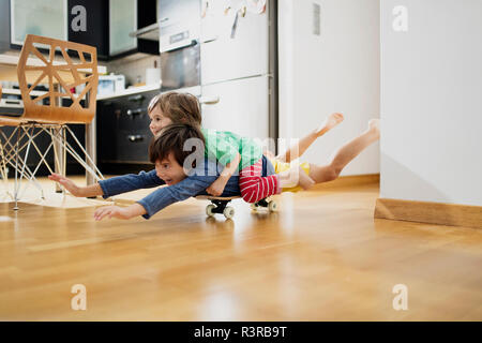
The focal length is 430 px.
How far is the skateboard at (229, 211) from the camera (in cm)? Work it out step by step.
Edge pixels: (195, 197), (274, 200)
Actual span ≈ 30.5 cm
Apparent span = √((274 − 195)² + (200 − 197)²) = 79 px
Distance = focal length × actual span ÷ apparent span = 430 × 30.5 ÷ 79 = 166.0 cm
